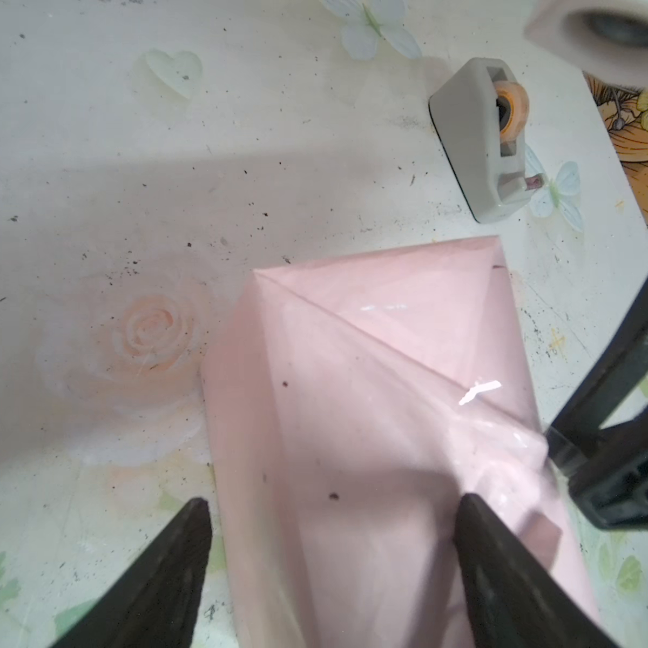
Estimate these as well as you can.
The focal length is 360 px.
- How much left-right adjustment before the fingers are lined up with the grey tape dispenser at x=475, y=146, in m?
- The left/right displacement of the grey tape dispenser at x=475, y=146 relative to the tool tip is 0.120 meters to the right.
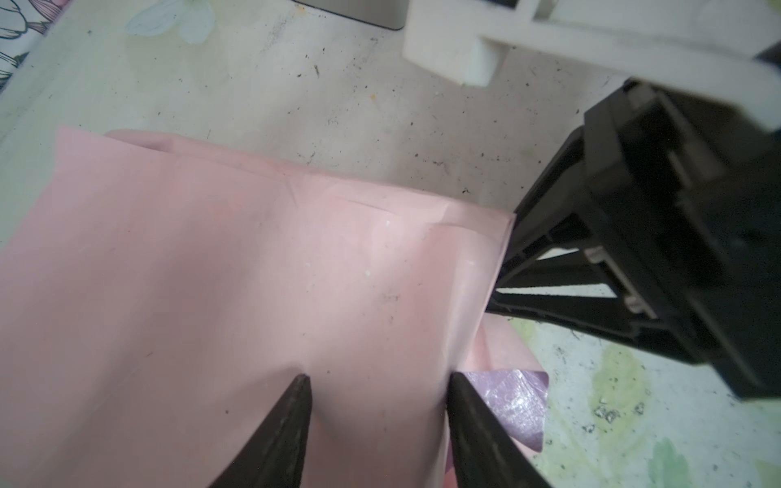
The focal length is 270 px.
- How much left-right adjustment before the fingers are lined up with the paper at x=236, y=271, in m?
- The left/right displacement of the paper at x=236, y=271 relative to the tool tip is 0.057 meters to the left.
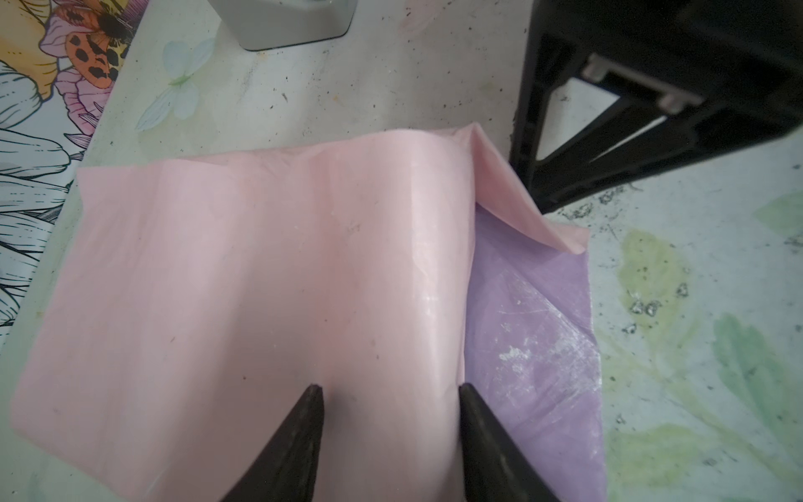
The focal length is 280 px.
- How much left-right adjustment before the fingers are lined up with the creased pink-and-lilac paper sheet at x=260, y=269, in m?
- The left/right displacement of the creased pink-and-lilac paper sheet at x=260, y=269 relative to the tool tip is 0.052 meters to the left.
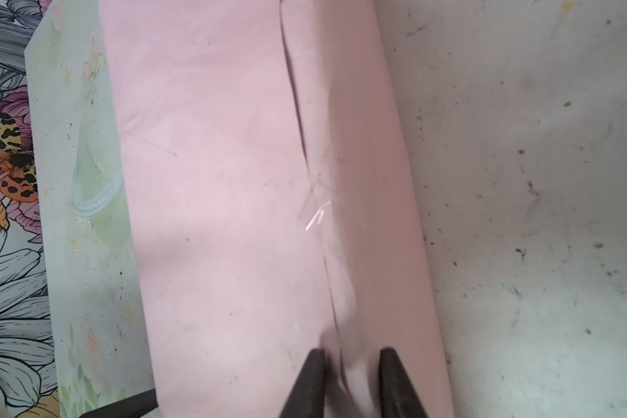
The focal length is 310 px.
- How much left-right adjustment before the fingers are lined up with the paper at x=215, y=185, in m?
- The left/right displacement of the paper at x=215, y=185 relative to the tool tip is 0.052 meters to the left.
